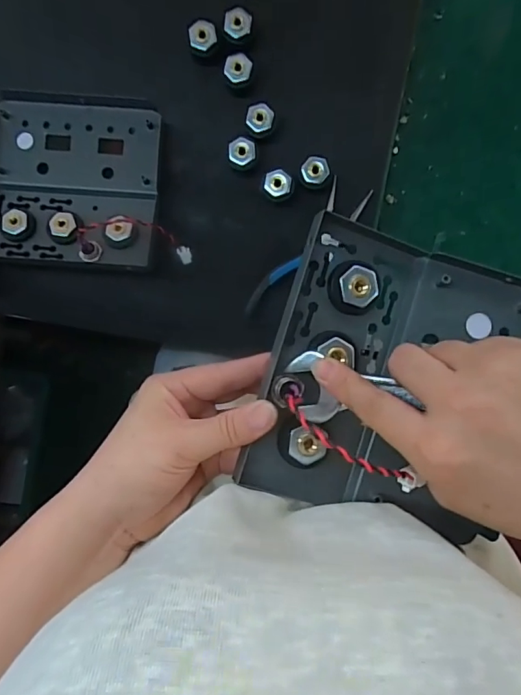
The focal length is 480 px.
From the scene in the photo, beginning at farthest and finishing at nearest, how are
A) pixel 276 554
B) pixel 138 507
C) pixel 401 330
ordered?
pixel 401 330 > pixel 138 507 > pixel 276 554

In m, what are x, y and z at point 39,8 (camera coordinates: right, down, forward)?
(-0.204, -0.313, 0.442)

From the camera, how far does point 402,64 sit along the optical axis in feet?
1.418

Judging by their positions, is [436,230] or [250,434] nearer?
[250,434]

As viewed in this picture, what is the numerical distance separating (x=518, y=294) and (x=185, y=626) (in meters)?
0.248

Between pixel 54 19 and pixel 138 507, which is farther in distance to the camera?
pixel 54 19

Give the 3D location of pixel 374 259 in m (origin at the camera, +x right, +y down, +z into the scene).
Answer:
(0.068, -0.053, 0.286)

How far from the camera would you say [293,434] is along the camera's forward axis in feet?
0.883

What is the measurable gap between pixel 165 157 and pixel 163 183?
0.92 inches

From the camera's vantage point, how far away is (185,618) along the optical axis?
5.99 inches

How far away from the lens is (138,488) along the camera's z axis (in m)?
0.242

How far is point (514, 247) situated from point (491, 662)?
0.403 meters

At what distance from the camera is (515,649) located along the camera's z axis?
150 millimetres

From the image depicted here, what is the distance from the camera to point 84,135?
0.434 m

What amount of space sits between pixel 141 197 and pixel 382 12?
268 millimetres

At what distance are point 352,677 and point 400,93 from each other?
45.1cm

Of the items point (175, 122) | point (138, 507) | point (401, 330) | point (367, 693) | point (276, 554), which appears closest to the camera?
point (367, 693)

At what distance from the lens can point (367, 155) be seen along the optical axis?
0.434 meters

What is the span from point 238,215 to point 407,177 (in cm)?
16.1

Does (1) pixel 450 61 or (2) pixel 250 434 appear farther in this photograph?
(1) pixel 450 61

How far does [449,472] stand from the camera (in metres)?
0.193

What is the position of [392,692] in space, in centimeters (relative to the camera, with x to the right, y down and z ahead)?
(3.9, 10.1, 14.0)

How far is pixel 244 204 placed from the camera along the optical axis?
0.447m
